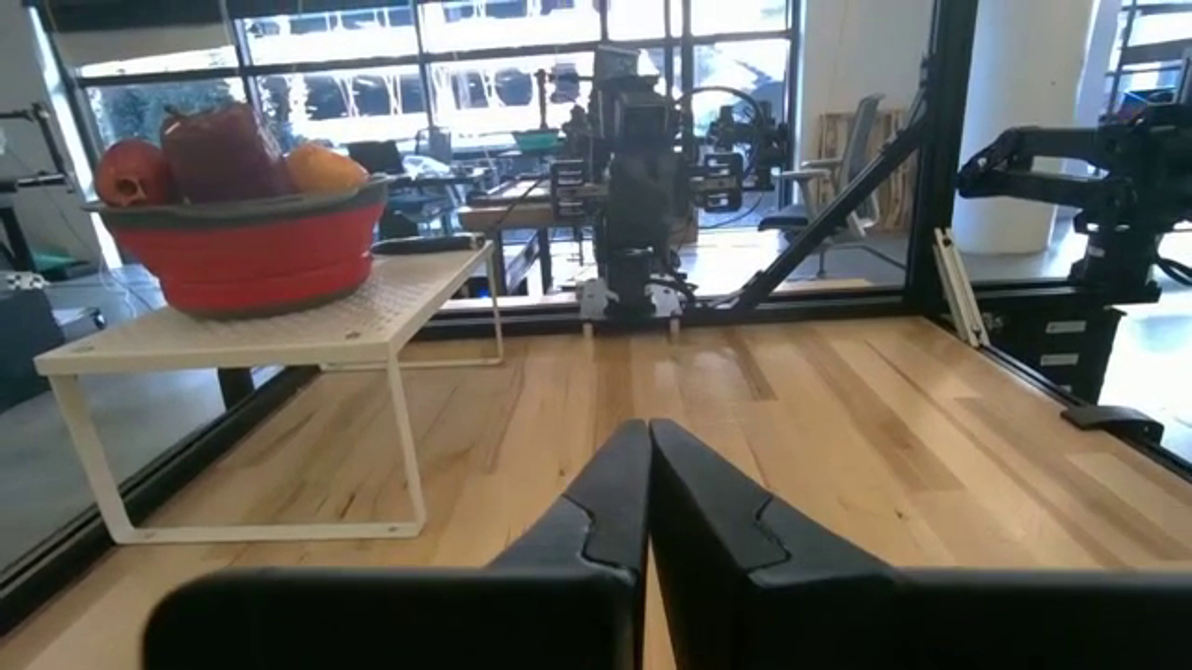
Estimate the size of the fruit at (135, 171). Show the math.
True size ≈ 4.2 cm
Edges: (135, 140), (135, 205)
Size in the image = 205 − 140 = 65 px
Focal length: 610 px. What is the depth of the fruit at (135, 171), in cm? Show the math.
Depth = focal length × true size / size in the image = 610 × 4.2 / 65 = 39.4 cm
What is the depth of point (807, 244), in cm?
72.1
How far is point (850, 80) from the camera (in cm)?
406.3
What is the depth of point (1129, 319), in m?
0.726
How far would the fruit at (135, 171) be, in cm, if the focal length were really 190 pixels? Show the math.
Depth = focal length × true size / size in the image = 190 × 4.2 / 65 = 12.3 cm
